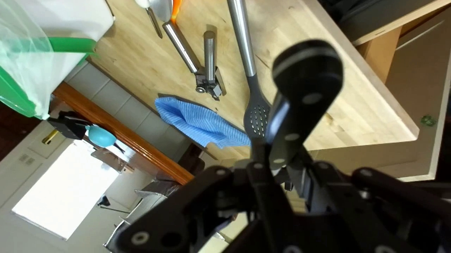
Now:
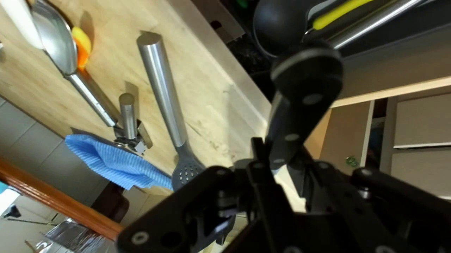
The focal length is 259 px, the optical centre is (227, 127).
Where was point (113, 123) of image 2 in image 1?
[195, 70]
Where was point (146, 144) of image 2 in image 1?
[221, 90]
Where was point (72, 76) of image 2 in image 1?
[166, 26]
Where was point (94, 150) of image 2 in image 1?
[177, 109]
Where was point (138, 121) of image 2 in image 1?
[215, 67]
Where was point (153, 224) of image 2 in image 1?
on the gripper
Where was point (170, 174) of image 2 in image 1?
[241, 124]
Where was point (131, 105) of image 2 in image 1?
[212, 40]
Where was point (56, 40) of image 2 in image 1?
out of view
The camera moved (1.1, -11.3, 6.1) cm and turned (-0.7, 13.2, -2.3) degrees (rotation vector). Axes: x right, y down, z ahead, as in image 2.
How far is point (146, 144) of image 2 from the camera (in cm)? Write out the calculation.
Match in image 1: (221, 90)
Lens distortion: small
Corrected for the turn = (221, 90) rotated by (0.7, -13.2, 2.3) degrees = (161, 84)
Disparity in y = 84 − 144 = -60 px
Pixels from centre = 84 − 127 = -43 px
Depth = (focal length × move down − pixels from centre × move ahead) ÷ disparity = (259 × (-11.3) − (-43) × 6.1) ÷ (-60) = (-2926.7 − (-262.3)) ÷ (-60) = -2664.4 ÷ (-60) = 44.4 cm
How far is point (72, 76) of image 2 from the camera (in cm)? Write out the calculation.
Match in image 1: (166, 26)
Lens distortion: small
Corrected for the turn = (166, 26) rotated by (0.7, -13.2, 2.3) degrees = (102, 10)
Disparity in y = 10 − 76 = -66 px
Pixels from centre = 10 − 127 = -117 px
Depth = (focal length × move down − pixels from centre × move ahead) ÷ disparity = (259 × (-11.3) − (-117) × 6.1) ÷ (-66) = (-2926.7 − (-713.7)) ÷ (-66) = -2213 ÷ (-66) = 33.5 cm
